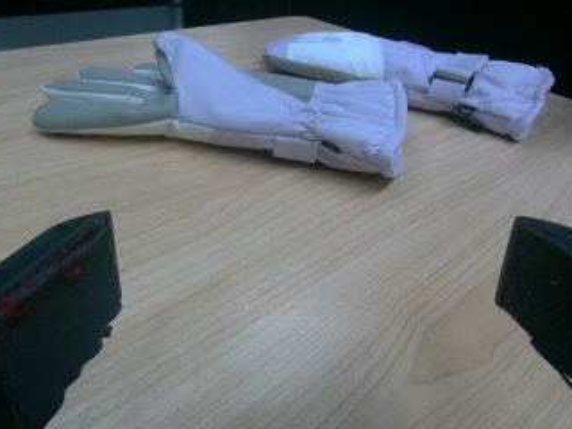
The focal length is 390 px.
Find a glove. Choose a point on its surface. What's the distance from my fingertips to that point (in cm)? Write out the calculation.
Where the fingertips would meet: at (304, 240), depth ≈ 11.4 cm
Glove: at (488, 92), depth ≈ 29.3 cm
Ahead = object depth - fingertip depth = 29.3 - 11.4 = 17.9 cm
Right of the fingertips ≈ 15.5 cm
Down from the fingertips ≈ -10.1 cm
Distance = sqrt(ahead^2 + right^2 + down^2) = sqrt(17.9^2 + 15.5^2 + (-10.1)^2) = 25.7 cm
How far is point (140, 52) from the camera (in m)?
0.414
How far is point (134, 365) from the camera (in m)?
0.135
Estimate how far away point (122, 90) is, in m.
0.275
